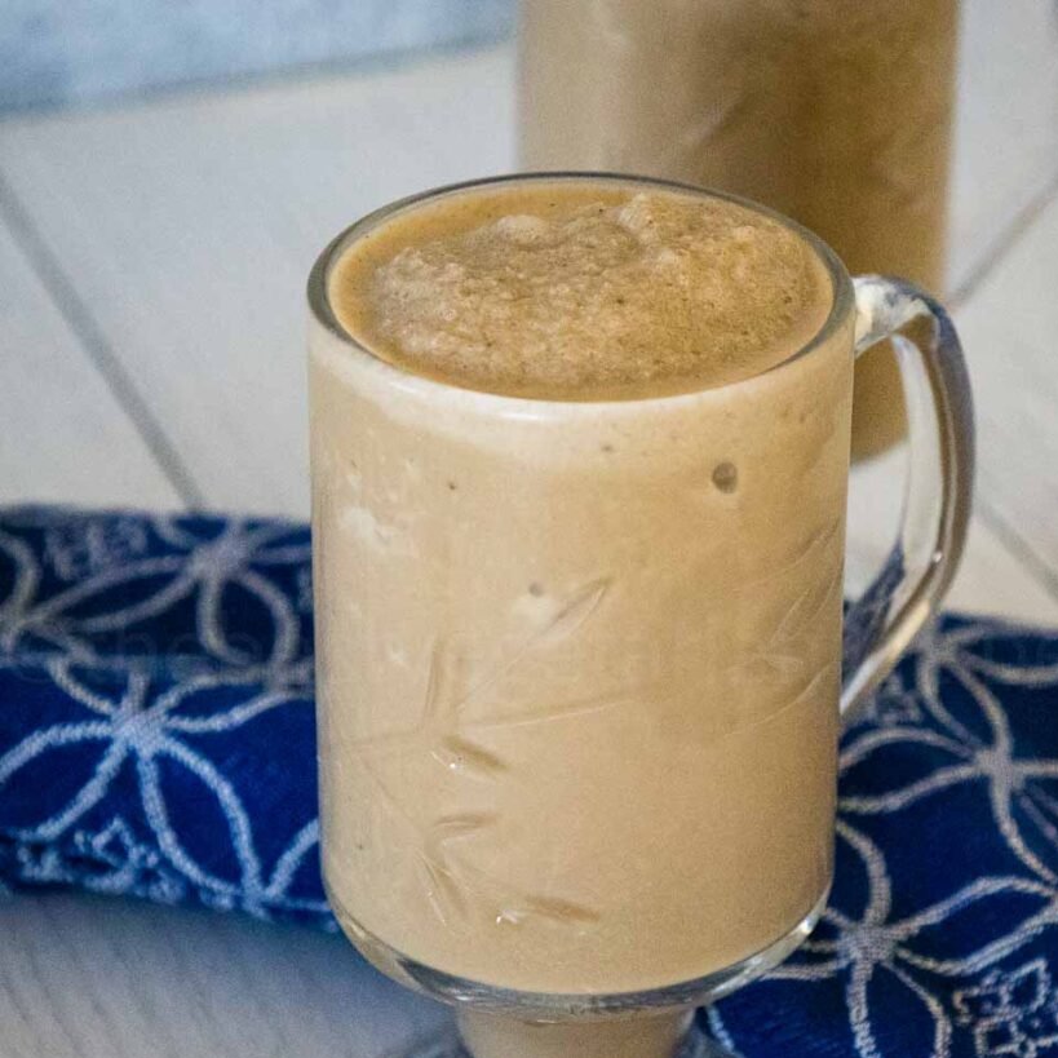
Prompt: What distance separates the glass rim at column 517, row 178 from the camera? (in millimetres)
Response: 516 mm

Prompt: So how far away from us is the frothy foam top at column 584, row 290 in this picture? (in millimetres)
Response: 477 mm

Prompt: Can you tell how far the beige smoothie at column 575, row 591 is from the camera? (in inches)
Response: 18.5 in

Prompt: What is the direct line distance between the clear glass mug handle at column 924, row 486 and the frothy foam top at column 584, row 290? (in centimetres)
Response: 9.7 cm

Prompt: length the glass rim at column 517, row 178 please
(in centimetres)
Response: 7.4 cm

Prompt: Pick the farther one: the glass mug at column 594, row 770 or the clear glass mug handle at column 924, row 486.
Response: the clear glass mug handle

